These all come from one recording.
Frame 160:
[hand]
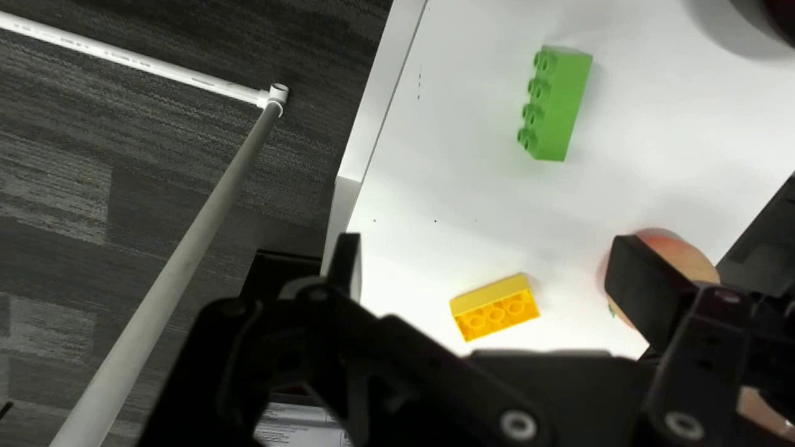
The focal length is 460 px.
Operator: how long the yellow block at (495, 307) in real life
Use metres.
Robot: 0.064 meters
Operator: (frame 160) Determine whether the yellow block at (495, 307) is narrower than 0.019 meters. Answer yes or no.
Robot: No
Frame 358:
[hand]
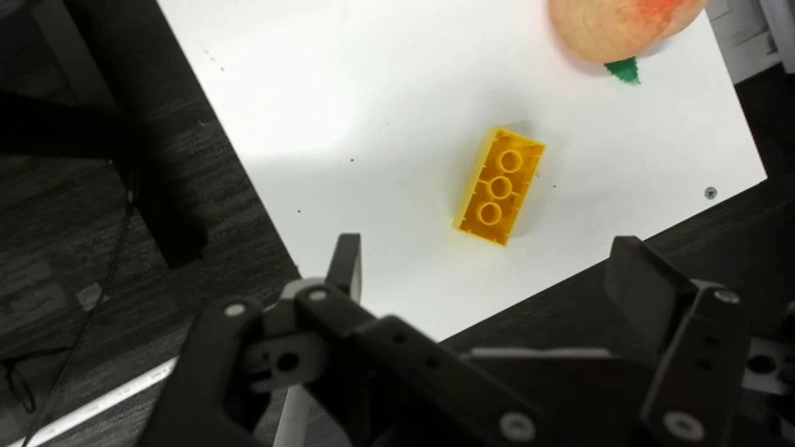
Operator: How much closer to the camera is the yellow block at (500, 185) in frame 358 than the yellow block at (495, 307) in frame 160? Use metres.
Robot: 0.080 meters
